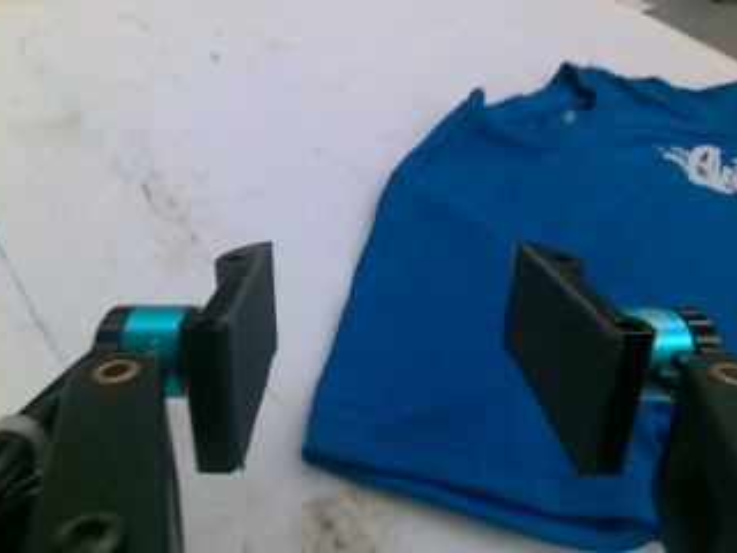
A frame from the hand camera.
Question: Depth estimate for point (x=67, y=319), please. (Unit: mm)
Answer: 161 mm

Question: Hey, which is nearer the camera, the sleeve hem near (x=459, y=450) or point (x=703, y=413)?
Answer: Point (x=703, y=413)

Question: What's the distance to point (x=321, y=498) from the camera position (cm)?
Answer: 14.4 cm

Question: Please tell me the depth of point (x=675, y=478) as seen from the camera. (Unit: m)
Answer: 0.071 m

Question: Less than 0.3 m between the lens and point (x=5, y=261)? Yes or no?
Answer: Yes

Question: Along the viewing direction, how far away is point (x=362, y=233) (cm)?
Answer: 22.3 cm

